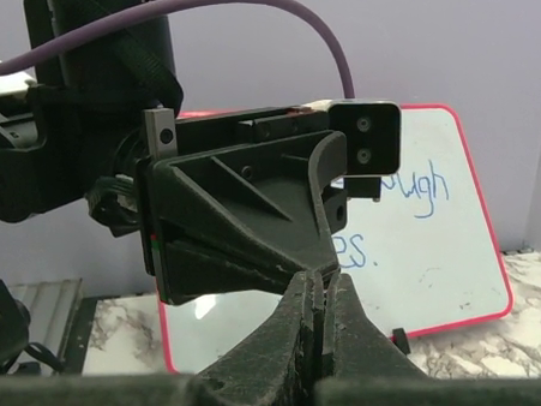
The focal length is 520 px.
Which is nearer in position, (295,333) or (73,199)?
(295,333)

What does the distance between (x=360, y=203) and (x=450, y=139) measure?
0.168 meters

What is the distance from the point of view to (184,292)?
20.8 cm

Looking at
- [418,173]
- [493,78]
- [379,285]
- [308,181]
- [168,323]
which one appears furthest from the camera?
[493,78]

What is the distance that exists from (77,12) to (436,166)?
1.671ft

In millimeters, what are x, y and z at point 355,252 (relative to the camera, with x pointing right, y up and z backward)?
(100, -58, -601)

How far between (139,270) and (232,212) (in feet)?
2.080

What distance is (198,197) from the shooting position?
7.29 inches

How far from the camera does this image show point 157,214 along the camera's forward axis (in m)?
0.204

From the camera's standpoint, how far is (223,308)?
0.555 m

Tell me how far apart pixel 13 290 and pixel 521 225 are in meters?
0.816

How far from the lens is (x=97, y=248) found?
30.47 inches

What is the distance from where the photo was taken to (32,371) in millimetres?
578

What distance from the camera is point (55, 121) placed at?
29.9 centimetres

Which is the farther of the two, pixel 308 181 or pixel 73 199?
pixel 73 199

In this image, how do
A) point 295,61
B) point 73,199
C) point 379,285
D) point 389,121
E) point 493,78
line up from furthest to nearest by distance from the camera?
point 493,78 > point 295,61 > point 379,285 > point 73,199 > point 389,121

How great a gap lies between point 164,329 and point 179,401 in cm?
52.4

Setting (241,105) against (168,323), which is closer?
(168,323)

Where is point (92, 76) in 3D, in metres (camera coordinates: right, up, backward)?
(-0.084, 0.061, -0.266)

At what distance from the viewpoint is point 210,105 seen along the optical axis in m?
0.739

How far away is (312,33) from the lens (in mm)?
724

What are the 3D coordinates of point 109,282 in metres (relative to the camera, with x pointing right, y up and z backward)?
(-0.230, -0.117, -0.794)

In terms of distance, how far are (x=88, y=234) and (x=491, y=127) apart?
2.087 ft
